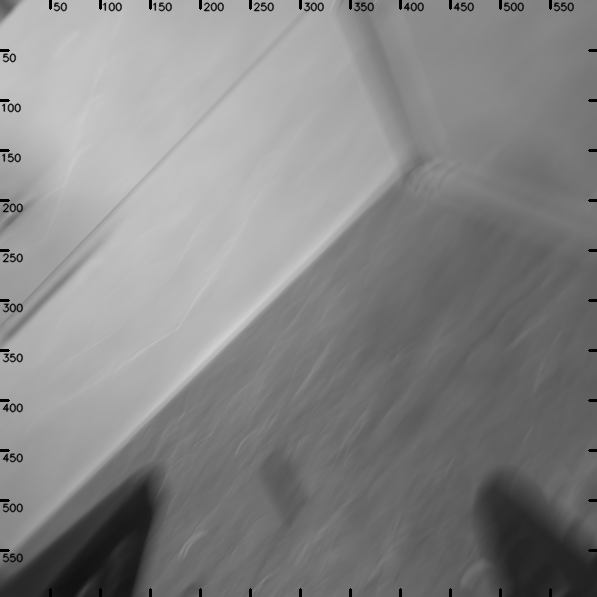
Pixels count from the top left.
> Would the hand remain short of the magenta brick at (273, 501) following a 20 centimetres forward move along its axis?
No
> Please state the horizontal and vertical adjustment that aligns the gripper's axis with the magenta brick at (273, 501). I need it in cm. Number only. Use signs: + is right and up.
(-4.9, -21.3)
